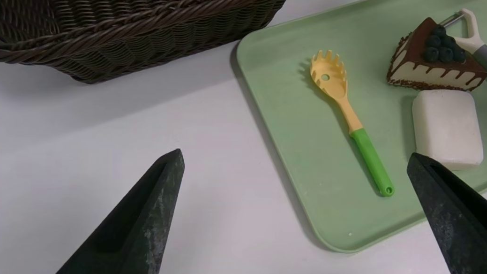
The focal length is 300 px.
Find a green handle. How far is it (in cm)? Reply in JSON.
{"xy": [381, 178], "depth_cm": 30.4}
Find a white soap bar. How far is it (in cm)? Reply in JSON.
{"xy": [443, 108], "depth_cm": 31.4}
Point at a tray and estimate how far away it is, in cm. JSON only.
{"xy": [356, 217], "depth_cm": 30.3}
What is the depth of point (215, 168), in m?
0.311
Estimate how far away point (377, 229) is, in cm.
30.1
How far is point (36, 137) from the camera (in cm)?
30.9
